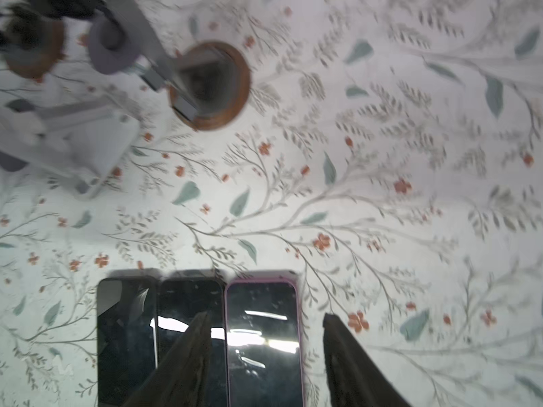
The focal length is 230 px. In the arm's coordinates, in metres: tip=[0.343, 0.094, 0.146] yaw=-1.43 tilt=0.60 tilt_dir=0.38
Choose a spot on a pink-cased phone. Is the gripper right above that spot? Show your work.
Pink-cased phone: pixel (263, 352)
Spot straight below the gripper: (287, 268)
Error right in the picture ~ -0.022 m
Error up in the picture ~ -0.072 m
Picture right, in the arm's axes = (cos(yaw), sin(yaw)) = (cos(-1.43), sin(-1.43)) = (0.140, -0.990)
Picture up, in the arm's axes = (-sin(yaw), cos(yaw)) = (0.990, 0.140)
Move = error right * picture right + error up * picture up = -0.022 * (0.140, -0.990) + (-0.072) * (0.990, 0.140) = (-0.074, 0.012) m
Target = tip + move = (0.343, 0.094) + (-0.074, 0.012) = (0.269, 0.106) m
Distance to move = sqrt((-0.074)**2 + 0.012**2) = 0.075 m
Lined up (within 0.02 m)? 0.075 >= 0.02, so no
